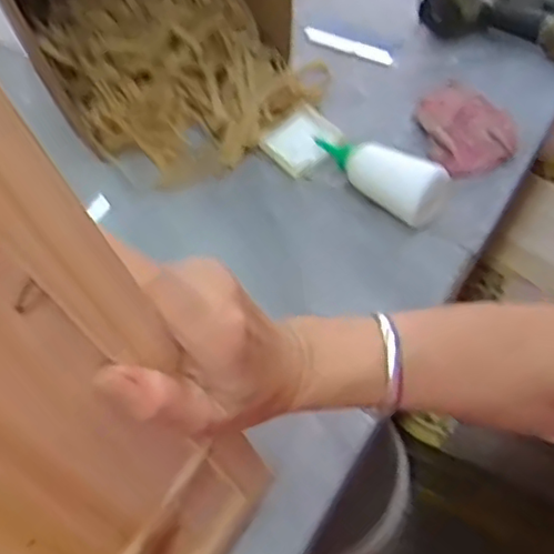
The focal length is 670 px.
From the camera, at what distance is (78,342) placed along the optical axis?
0.887 ft

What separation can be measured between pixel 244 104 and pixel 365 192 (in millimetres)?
172

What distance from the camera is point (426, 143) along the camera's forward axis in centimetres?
72.5

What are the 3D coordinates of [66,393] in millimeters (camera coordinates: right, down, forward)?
(-86, 47, 281)

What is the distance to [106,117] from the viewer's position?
2.474 ft

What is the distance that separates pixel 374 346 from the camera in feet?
1.244

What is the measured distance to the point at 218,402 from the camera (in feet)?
1.051

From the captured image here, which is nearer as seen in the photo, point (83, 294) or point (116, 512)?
point (83, 294)

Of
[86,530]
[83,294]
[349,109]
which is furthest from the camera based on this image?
[349,109]

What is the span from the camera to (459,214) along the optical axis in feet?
2.224

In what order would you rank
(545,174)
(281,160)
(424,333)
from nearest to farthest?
1. (424,333)
2. (281,160)
3. (545,174)

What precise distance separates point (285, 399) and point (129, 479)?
0.090 m

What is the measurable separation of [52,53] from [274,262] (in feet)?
1.118

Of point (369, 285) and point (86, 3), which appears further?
point (86, 3)

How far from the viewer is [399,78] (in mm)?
801

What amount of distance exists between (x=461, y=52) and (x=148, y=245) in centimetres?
43.4

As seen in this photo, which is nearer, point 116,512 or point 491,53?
point 116,512

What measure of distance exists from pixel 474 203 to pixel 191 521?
417mm

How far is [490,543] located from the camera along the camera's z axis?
3.711 ft

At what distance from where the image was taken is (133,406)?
29.8 cm

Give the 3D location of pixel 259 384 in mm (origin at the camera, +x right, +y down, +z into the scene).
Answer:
(-8, 51, 323)

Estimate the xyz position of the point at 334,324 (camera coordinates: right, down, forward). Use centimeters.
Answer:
(3.3, 2.7, 38.5)

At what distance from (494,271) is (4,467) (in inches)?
35.48
